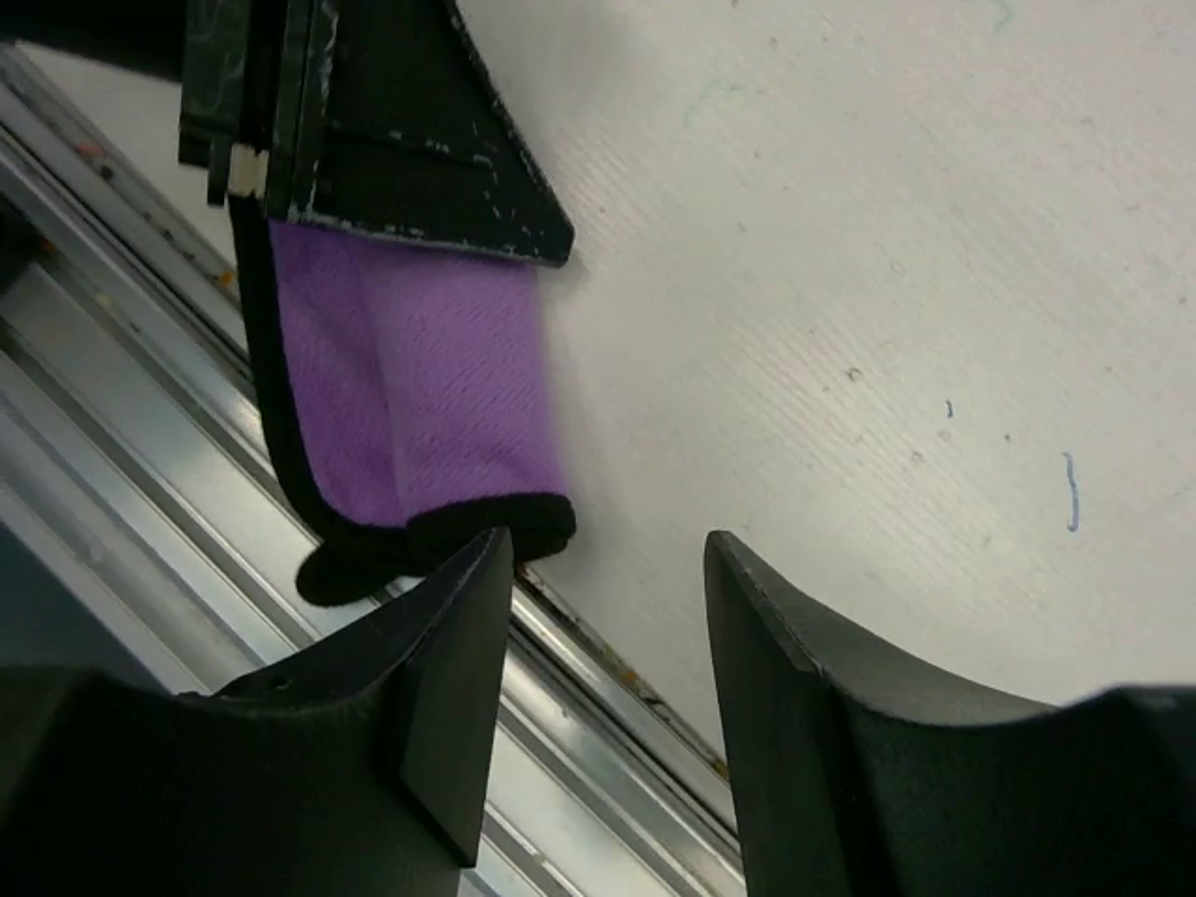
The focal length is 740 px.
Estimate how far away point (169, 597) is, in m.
0.24
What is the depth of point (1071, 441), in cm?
22.0
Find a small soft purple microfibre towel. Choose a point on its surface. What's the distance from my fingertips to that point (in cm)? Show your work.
Where the fingertips would meet: at (606, 548), depth ~ 14.9 cm
Small soft purple microfibre towel: at (413, 346), depth ~ 19.9 cm
Ahead = object depth - fingertip depth = 19.9 - 14.9 = 5.0 cm
Right of the fingertips ~ -5.2 cm
Down from the fingertips ~ -4.9 cm
Straight-line distance = sqrt(ahead**2 + right**2 + down**2) = sqrt(5.0**2 + (-5.2)**2 + (-4.9)**2) = 8.7 cm
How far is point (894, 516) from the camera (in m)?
0.22
